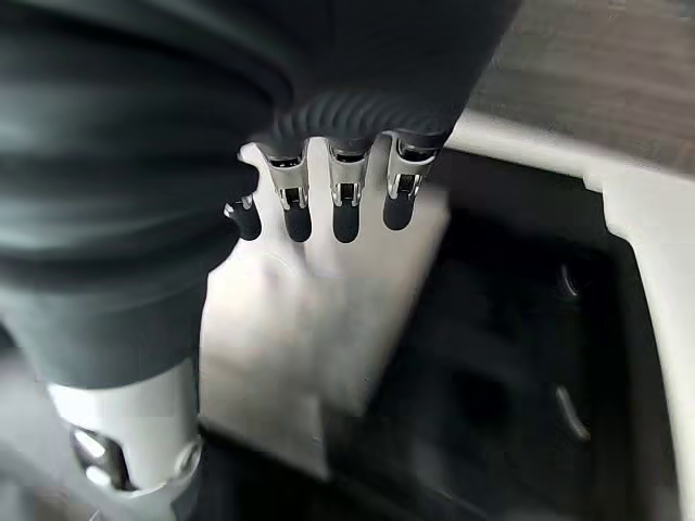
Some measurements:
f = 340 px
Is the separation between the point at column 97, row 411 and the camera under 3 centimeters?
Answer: No.
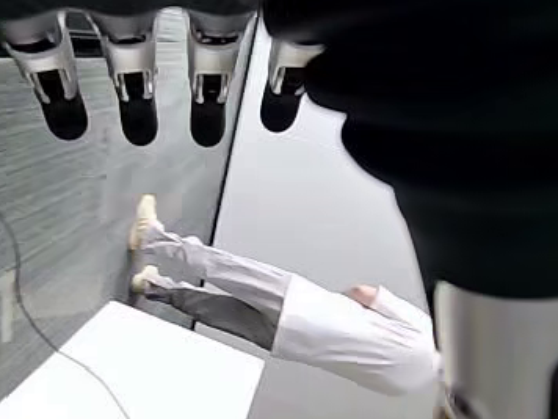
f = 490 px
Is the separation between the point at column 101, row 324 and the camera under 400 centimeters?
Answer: Yes.
